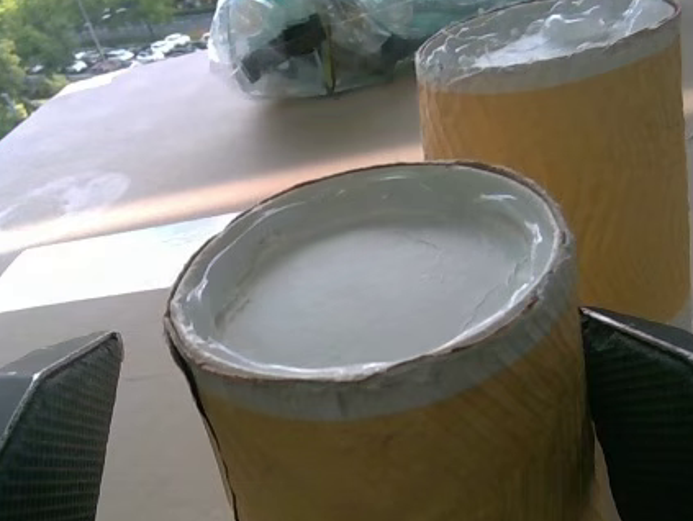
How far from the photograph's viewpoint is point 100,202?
1.237 ft

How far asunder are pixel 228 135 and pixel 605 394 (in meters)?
0.36

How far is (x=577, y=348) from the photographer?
8.4 cm

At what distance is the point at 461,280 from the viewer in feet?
0.27

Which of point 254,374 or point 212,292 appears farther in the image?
point 212,292

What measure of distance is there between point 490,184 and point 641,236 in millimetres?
60

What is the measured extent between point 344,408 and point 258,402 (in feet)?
0.03

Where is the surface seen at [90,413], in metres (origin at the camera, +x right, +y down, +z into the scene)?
(-0.035, 0.021, 0.084)

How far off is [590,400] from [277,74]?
0.34 m

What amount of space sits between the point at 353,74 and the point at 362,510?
1.169 ft

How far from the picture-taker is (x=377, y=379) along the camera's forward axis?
0.219 ft

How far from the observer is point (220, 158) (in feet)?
1.27

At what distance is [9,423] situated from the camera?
0.204 feet

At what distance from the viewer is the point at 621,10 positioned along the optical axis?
145mm

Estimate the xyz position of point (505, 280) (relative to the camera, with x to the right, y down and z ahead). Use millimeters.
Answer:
(19, 3, 81)

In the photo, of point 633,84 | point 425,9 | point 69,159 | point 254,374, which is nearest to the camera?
point 254,374

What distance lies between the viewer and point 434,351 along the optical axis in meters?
0.07

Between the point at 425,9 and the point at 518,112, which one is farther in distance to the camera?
the point at 425,9

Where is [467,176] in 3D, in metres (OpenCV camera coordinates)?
(0.018, -0.013, 0.102)

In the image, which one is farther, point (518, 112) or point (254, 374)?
point (518, 112)

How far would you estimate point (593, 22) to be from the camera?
14.4cm

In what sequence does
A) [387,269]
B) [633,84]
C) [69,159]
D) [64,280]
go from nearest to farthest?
[387,269], [633,84], [64,280], [69,159]

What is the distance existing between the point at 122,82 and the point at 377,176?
580mm
